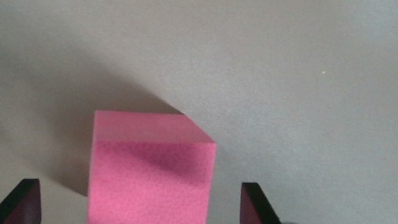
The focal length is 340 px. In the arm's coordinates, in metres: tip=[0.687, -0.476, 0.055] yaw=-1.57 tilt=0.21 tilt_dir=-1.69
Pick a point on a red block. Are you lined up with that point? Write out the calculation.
Red block: pixel (148, 195)
Spot straight below the gripper: (141, 199)
Offset right in the picture ≈ 0.003 m
Offset up in the picture ≈ 0.004 m
Picture right, in the arm's axes = (cos(yaw), sin(yaw)) = (cos(-1.57), sin(-1.57)) = (0.001, -1.000)
Picture up, in the arm's axes = (-sin(yaw), cos(yaw)) = (1.000, 0.001)
Move = offset right × picture right + offset up × picture up = 0.003 × (0.001, -1.000) + 0.004 × (1.000, 0.001) = (0.004, -0.003) m
New position = tip + move = (0.687, -0.476) + (0.004, -0.003) = (0.691, -0.479) m
Distance to move = √(0.004² + (-0.003)²) = 0.005 m
Lined up (within 0.02 m)? 0.005 < 0.02, so yes
